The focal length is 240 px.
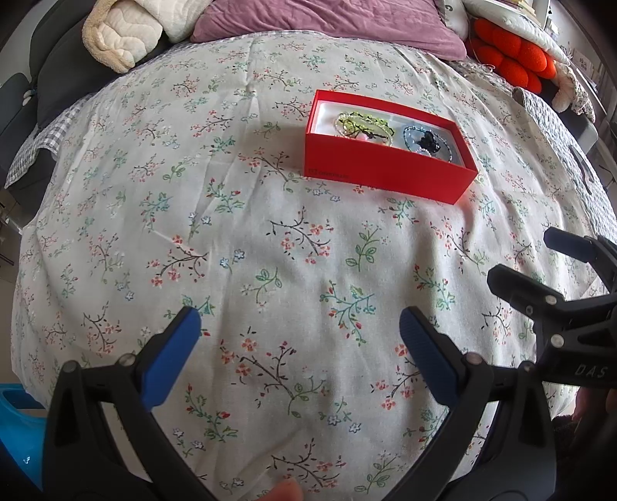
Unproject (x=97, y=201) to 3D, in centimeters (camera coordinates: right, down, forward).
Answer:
(-27.5, -5.6, 23.5)

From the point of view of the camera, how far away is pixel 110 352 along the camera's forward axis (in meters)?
0.14

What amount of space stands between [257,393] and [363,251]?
14.4 cm

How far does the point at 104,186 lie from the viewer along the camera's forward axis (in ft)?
0.81

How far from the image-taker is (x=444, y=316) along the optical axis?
16.5 cm

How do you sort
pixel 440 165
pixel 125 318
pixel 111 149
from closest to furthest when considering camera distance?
pixel 125 318
pixel 440 165
pixel 111 149

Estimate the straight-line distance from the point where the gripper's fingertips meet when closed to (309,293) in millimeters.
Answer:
55

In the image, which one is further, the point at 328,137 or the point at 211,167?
the point at 211,167

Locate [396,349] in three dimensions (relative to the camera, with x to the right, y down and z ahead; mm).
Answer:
(76, 83, 160)

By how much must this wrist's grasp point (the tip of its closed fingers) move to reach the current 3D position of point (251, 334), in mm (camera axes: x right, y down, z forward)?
(-35, 34, 34)

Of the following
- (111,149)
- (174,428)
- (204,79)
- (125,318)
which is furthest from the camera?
(204,79)

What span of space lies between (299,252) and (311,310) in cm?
5.0

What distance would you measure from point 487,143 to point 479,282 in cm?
26.8

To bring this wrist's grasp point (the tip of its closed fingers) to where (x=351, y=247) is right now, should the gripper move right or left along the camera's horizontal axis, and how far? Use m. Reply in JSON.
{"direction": "right", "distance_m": 0.046}

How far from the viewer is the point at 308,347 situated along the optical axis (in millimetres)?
161

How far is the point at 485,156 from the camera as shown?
0.27 meters

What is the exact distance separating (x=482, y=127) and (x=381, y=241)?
0.35 meters

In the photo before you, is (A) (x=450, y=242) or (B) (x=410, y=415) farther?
(A) (x=450, y=242)

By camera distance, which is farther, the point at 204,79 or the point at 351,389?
the point at 204,79

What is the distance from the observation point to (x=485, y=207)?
8.59 inches

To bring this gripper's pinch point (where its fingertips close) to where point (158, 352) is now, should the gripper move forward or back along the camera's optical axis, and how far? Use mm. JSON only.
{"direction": "back", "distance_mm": 61}

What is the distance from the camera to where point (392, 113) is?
0.770 ft

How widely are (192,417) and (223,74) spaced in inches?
18.10

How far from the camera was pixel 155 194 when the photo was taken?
225 mm

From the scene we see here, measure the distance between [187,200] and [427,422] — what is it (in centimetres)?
29.4

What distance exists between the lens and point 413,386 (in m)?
0.14

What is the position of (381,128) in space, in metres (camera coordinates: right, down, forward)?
(0.089, -0.123, 0.224)
